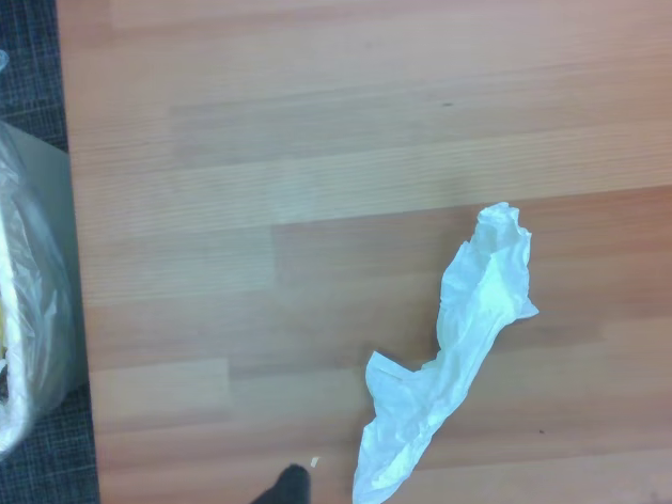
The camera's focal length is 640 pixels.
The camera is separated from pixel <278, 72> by 428 millimeters.
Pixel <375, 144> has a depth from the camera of 422 millimeters.
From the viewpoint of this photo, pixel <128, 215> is 427 millimeters away.
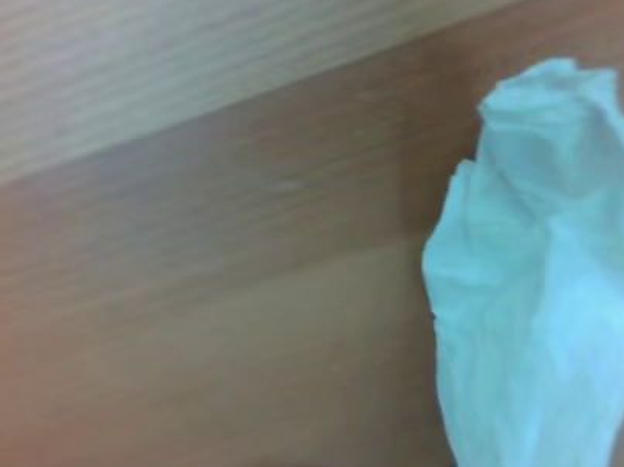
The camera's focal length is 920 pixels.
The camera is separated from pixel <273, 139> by 187 millimeters.
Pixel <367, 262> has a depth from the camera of 194 millimeters.
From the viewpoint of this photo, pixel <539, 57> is 182 millimeters away.
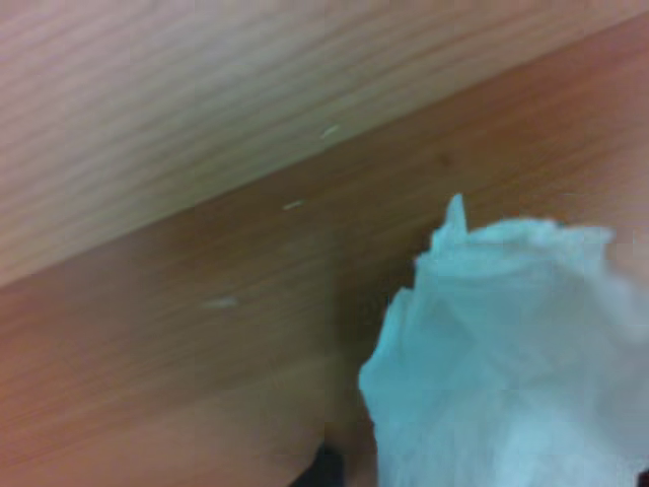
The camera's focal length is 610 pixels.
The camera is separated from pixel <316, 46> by 114 millimeters.
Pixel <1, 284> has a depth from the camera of 127 millimeters.
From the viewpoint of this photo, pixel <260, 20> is 112 millimeters away.
